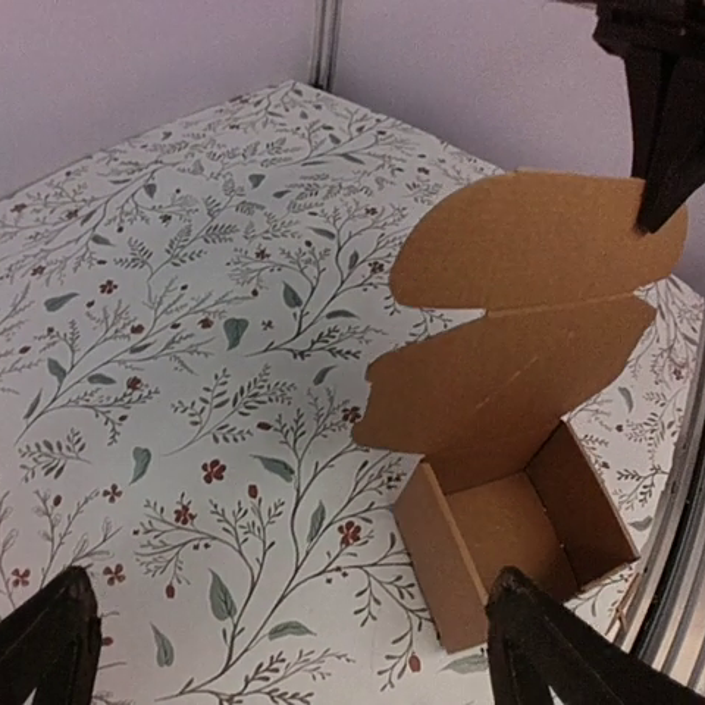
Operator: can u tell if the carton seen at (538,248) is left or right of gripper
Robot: right
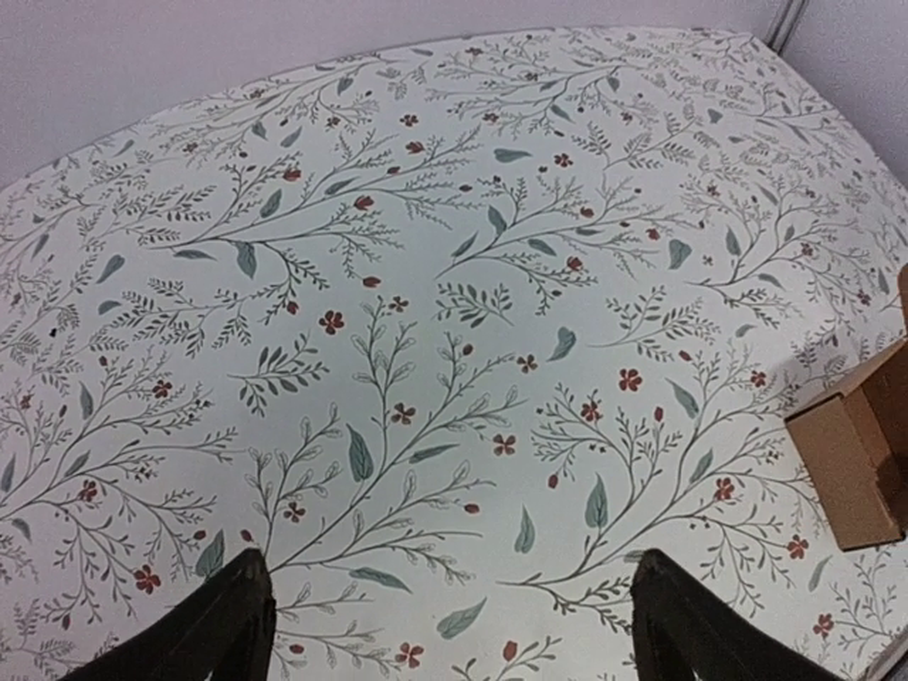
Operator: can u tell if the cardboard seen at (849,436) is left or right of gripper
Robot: right
